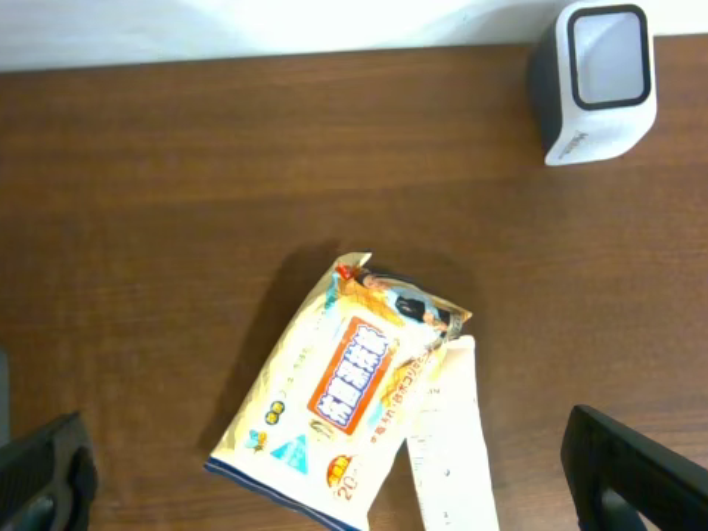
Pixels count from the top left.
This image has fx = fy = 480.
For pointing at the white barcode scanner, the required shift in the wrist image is up.
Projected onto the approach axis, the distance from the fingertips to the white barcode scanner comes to thirty-six centimetres.
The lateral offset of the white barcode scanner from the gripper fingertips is twenty-two centimetres right.
